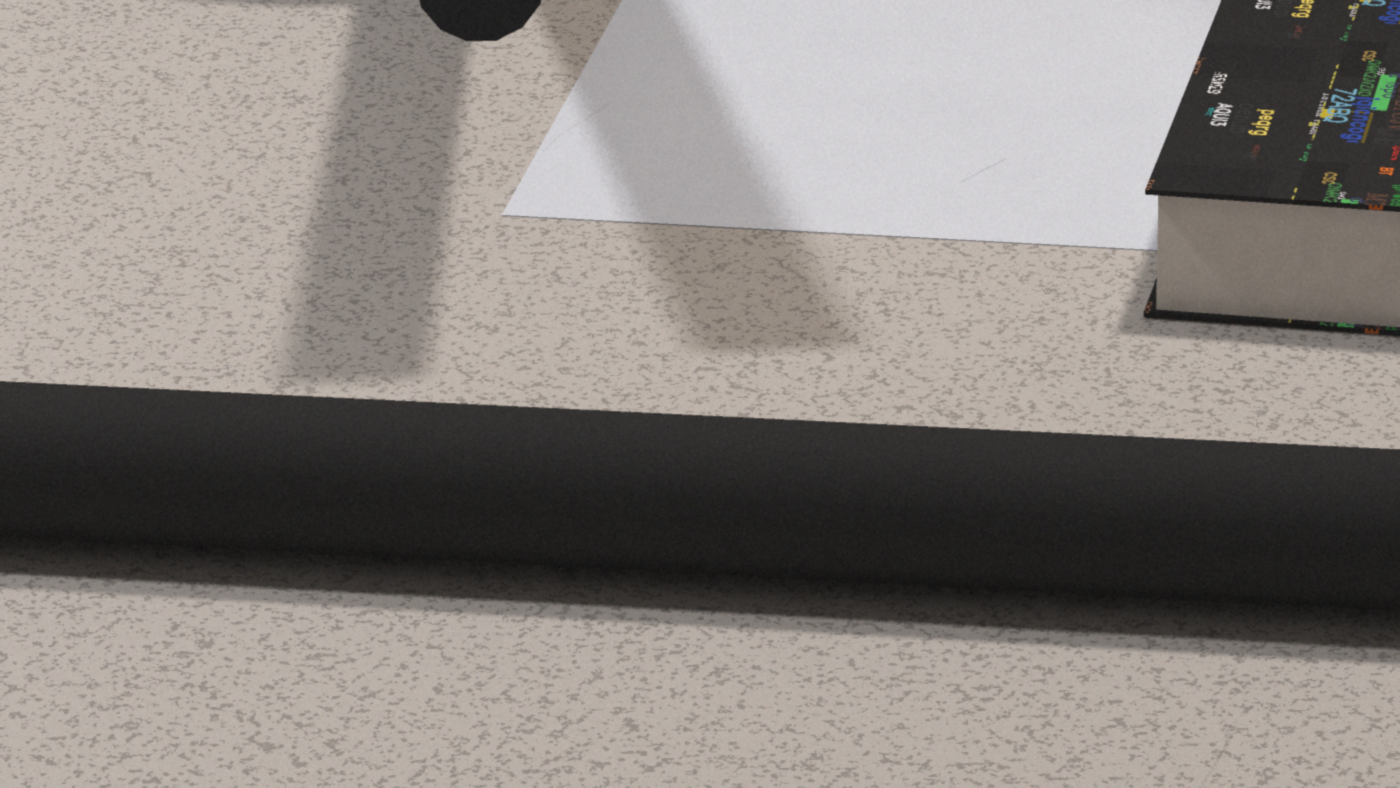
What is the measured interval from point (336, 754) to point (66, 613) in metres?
0.065

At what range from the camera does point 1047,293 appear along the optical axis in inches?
37.06

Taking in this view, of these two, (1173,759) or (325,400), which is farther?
(325,400)

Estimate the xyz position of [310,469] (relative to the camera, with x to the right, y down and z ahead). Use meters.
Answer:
(-0.060, 0.012, 0.838)

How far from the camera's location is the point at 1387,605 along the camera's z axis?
0.821 meters

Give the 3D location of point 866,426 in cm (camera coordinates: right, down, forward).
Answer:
(2.6, 0.5, 83.3)

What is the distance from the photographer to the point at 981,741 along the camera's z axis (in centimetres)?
79.4

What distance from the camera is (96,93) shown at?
1037mm

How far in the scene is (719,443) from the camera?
0.831 metres

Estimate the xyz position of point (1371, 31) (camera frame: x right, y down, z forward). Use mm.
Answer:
(122, -66, 986)

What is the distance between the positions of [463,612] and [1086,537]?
9.7 cm

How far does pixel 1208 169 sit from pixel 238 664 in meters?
0.205

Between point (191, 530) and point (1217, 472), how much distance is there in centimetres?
15.9

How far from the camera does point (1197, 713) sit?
80.1 centimetres

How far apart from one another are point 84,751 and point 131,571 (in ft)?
0.193

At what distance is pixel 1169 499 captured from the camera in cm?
81.8

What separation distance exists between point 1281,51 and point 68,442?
252mm

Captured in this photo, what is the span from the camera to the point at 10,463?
33.27 inches

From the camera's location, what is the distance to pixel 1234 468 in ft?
2.689
